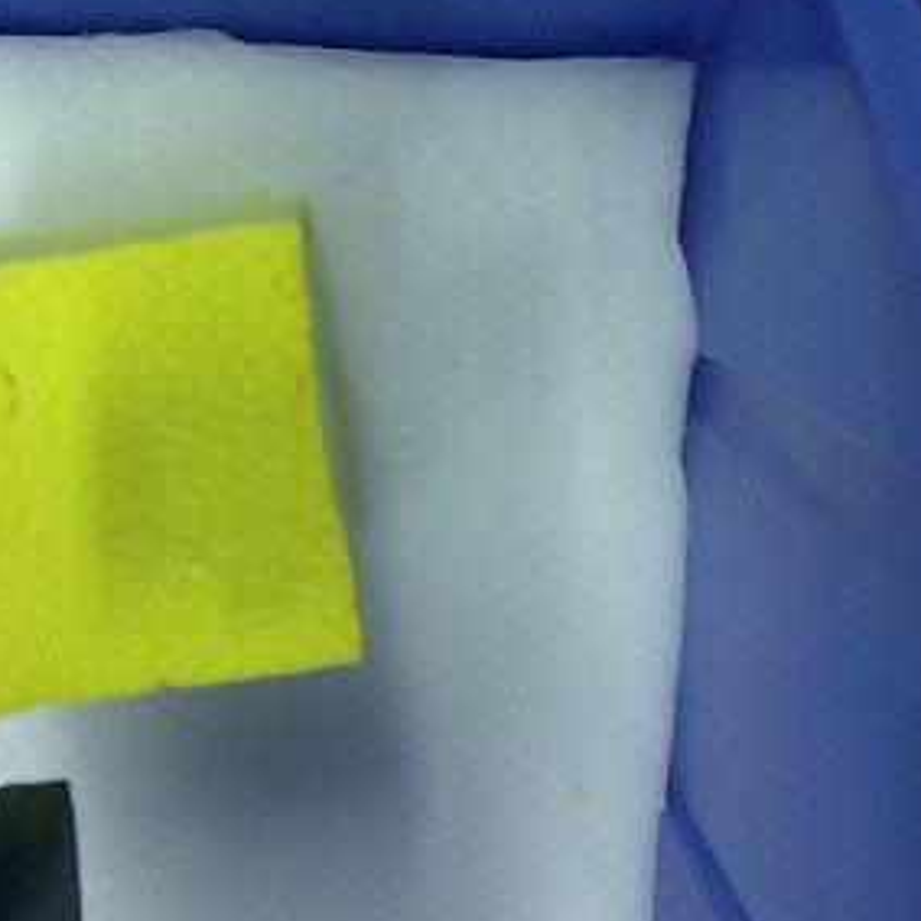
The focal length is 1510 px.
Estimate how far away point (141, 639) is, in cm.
20.3
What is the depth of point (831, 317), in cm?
20.2
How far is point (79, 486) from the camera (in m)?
0.201
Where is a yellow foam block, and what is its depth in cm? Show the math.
Pixel: (109, 392)
Endpoints: (78, 240), (142, 688)
Apparent size = √((142 − 78)² + (688 − 240)²) = 453 px
Actual size ≈ 6.1 cm
Depth = focal length × actual size ÷ apparent size = 1510 × 6.1 ÷ 453 = 20.3 cm
